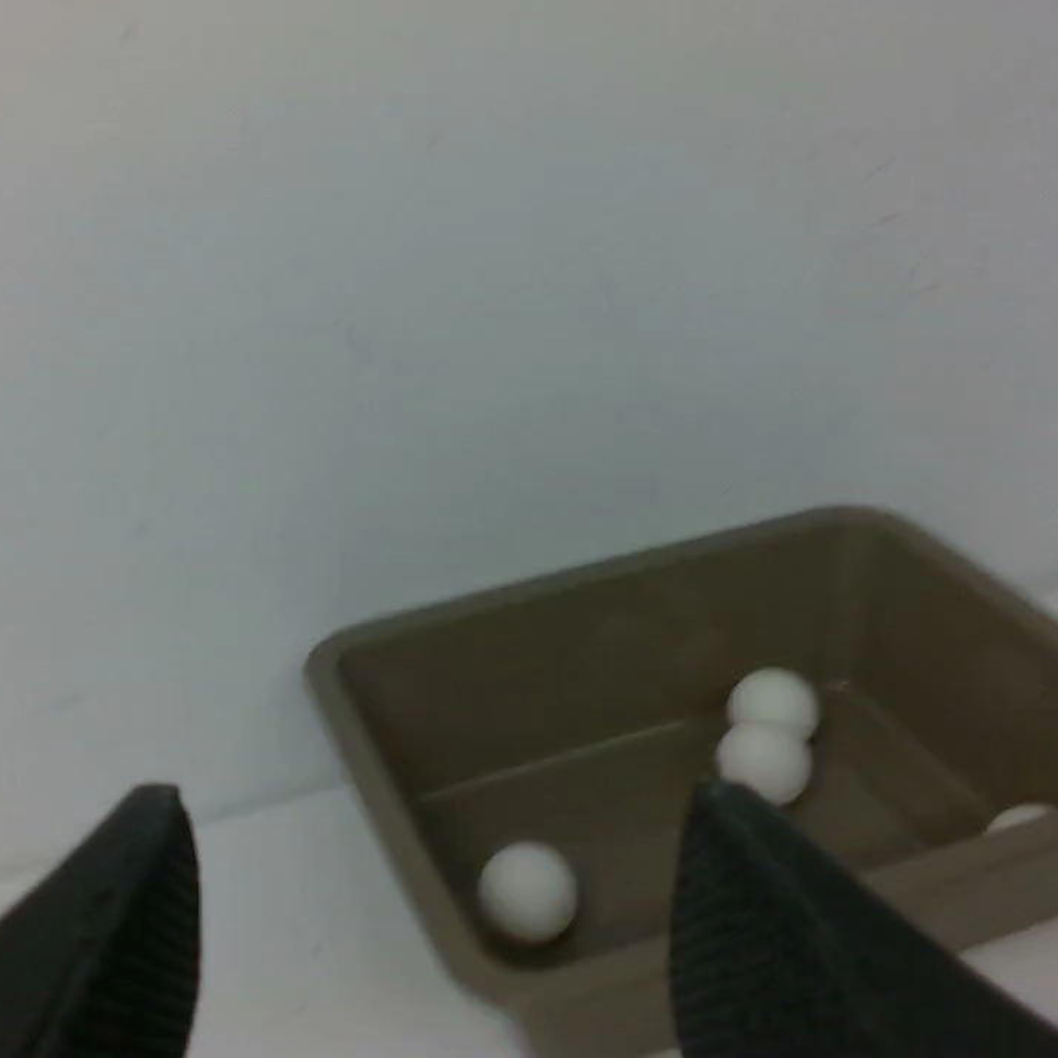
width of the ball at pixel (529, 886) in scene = 1.6in
